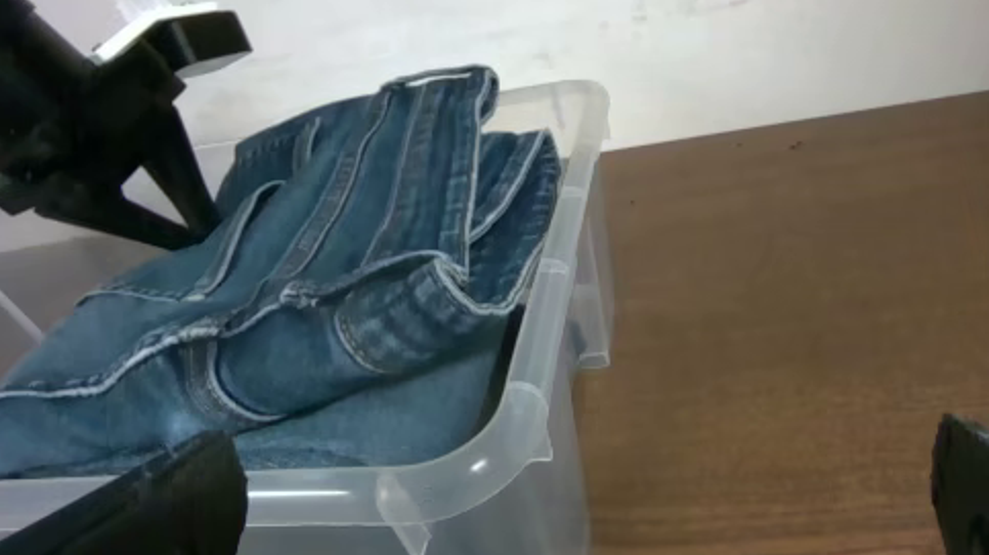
The horizontal offset in the image from the tool tip to the blue garment seen at (299,334) is 4 inches left.
Along the gripper's own axes, the container seen at (435,515) is offset from the fingertips by 1 inch left, 2 inches down and 1 inch forward.
The camera's distance to the blue garment seen at (299,334) comes out to 9 inches.
